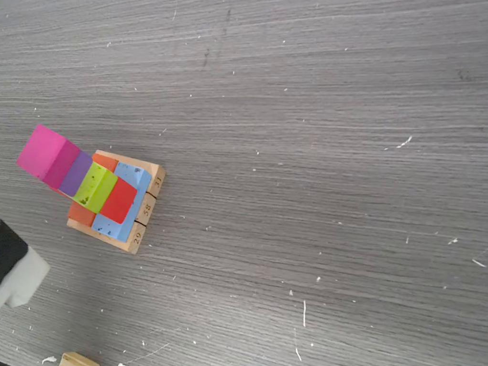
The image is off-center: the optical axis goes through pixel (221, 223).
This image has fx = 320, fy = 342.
Q1. xyz of the wood block tower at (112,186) relative to the camera, in mm, axes x right, y down, z forward.
A1. [-70, -30, 236]

